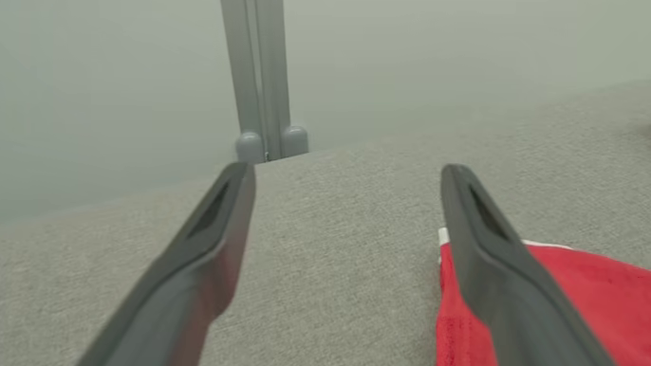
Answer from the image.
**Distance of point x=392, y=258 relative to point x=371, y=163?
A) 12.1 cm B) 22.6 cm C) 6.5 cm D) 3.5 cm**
A)

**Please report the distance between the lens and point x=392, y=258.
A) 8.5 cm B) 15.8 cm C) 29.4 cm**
C)

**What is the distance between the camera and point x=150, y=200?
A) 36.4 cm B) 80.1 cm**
A)

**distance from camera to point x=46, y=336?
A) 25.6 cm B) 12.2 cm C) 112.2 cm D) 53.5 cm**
A)

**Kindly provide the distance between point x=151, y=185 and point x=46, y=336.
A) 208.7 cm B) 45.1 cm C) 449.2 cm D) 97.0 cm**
B)

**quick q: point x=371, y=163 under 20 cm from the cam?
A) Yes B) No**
B)

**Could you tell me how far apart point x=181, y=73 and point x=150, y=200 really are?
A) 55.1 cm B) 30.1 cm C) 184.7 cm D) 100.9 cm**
B)

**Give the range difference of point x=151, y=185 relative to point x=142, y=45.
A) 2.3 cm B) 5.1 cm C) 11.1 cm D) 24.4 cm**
C)

